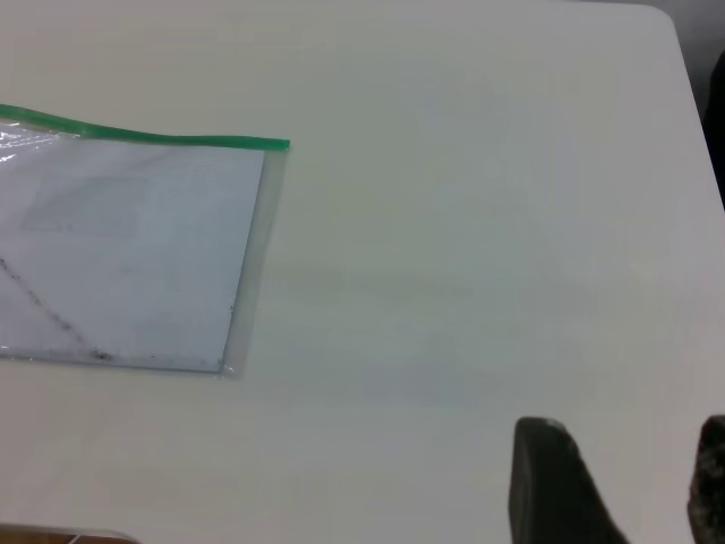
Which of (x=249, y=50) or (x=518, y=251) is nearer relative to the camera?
(x=518, y=251)

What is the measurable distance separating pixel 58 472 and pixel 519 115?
0.488m

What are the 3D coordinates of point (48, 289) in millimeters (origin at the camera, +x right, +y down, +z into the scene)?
(-242, 9, 547)

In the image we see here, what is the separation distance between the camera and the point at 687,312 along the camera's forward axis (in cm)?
53.8

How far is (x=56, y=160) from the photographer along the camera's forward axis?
2.022 feet

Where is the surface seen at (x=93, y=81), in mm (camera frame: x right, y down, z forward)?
(-254, -191, 674)

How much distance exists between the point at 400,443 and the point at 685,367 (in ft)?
0.722

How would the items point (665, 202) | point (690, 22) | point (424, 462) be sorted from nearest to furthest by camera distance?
point (424, 462) → point (665, 202) → point (690, 22)

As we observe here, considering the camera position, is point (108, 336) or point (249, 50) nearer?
point (108, 336)

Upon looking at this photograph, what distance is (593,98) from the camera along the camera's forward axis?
0.660 meters

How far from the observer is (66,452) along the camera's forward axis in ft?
1.581

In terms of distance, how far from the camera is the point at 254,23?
0.718 m

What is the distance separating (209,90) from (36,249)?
8.71 inches

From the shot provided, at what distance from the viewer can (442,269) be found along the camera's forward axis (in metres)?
0.558

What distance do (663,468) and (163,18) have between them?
62.4 cm

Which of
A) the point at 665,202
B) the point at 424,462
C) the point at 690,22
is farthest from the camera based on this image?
the point at 690,22

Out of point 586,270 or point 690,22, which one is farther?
point 690,22

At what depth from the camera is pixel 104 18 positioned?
2.373 ft

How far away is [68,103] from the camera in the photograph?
65.6 centimetres

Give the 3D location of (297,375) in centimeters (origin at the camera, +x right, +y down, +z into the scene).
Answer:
(-4.4, 7.3, 51.1)

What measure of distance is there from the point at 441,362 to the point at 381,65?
32.3cm

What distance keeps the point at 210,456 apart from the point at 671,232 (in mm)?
409

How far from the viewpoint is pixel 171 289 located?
0.547m
